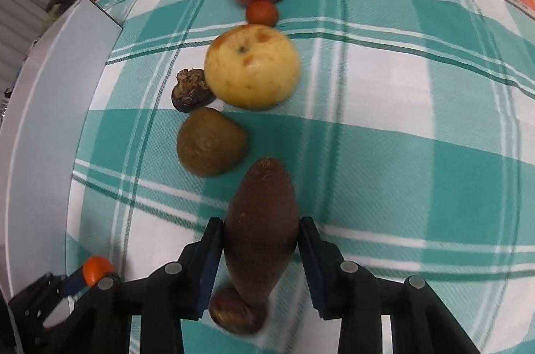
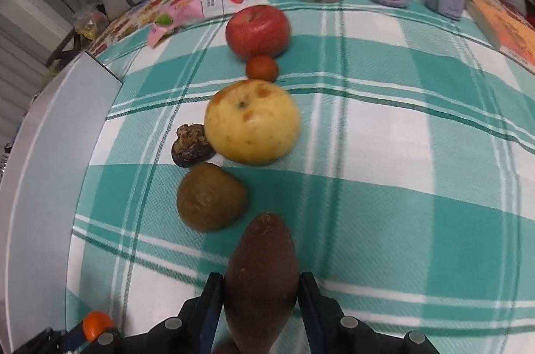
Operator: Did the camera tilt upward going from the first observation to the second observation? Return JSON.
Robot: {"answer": "yes"}
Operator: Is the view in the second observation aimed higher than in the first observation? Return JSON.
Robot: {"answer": "yes"}
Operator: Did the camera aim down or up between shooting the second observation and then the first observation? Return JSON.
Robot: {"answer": "down"}
